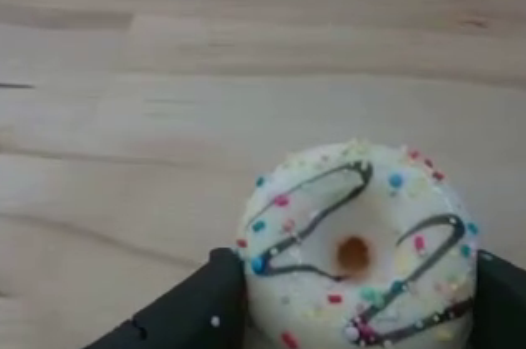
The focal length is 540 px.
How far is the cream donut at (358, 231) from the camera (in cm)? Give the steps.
Actual size ~ 4.0 cm
Opposite edges: (245, 268), (473, 268)
Size in the image = 473 - 245 = 228 px
Depth = focal length * actual size / size in the image = 540 * 4.0 / 228 = 9.5 cm
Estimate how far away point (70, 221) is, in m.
0.12
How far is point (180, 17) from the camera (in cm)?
15.3
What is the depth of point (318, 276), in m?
0.10
